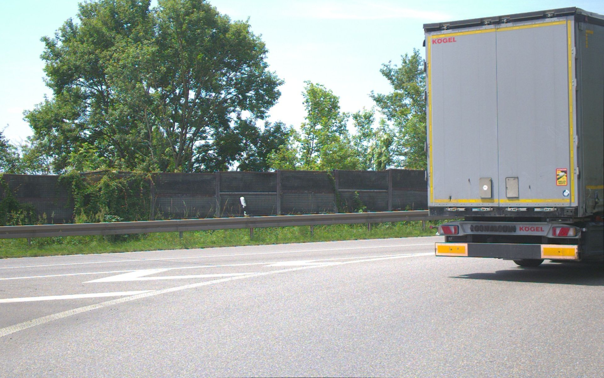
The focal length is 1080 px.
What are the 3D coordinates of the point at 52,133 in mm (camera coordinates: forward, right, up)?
(41751, -9607, 1981)

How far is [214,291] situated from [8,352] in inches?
233

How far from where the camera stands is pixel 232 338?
10.4m

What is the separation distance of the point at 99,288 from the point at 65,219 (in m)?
12.9

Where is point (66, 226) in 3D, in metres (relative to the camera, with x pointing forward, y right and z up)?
(26.82, -5.82, -1.03)

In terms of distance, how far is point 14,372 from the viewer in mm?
8490

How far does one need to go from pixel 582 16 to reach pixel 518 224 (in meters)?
3.93

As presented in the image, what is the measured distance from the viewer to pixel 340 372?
8.62 meters

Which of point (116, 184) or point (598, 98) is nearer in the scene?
point (598, 98)

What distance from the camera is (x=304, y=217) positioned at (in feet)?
99.7

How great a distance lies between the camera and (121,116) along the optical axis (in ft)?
124

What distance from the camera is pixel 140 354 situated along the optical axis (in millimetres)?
9359

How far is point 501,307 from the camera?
13022mm

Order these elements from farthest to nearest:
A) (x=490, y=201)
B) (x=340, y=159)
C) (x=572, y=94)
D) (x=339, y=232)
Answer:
(x=340, y=159) > (x=339, y=232) > (x=490, y=201) > (x=572, y=94)

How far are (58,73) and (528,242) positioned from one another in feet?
94.2

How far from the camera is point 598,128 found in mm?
15363

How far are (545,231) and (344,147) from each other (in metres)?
20.9

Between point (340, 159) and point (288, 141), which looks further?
point (288, 141)

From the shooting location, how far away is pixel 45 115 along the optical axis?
40529mm

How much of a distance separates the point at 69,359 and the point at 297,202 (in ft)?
75.3

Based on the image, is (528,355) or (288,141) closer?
(528,355)

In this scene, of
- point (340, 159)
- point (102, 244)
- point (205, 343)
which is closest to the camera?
point (205, 343)

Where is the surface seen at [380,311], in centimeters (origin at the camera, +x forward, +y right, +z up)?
(1273, 95, -148)
